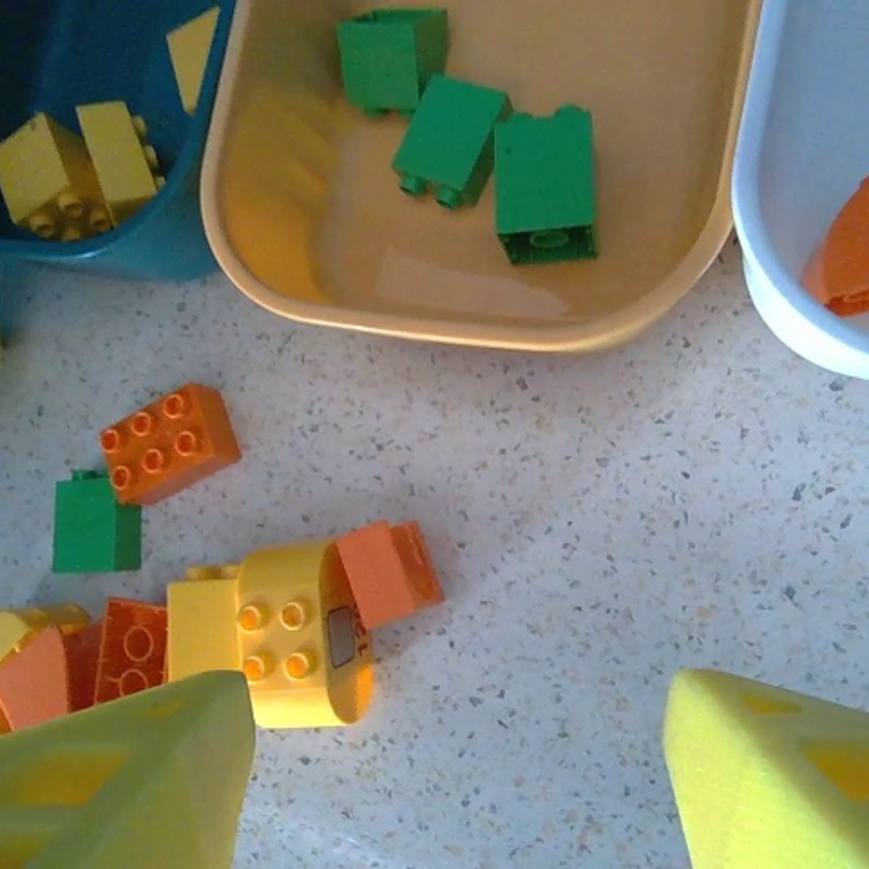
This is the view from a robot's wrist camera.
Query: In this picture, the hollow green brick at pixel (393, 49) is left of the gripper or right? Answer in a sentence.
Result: Pretty sure it's left.
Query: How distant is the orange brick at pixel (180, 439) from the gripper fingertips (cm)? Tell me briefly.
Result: About 20.8 cm straight-line.
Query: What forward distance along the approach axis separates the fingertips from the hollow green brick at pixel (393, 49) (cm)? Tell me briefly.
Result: 22.3 cm along the approach axis.
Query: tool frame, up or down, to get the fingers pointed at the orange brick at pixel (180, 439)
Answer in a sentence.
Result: It's down in the gripper's frame.
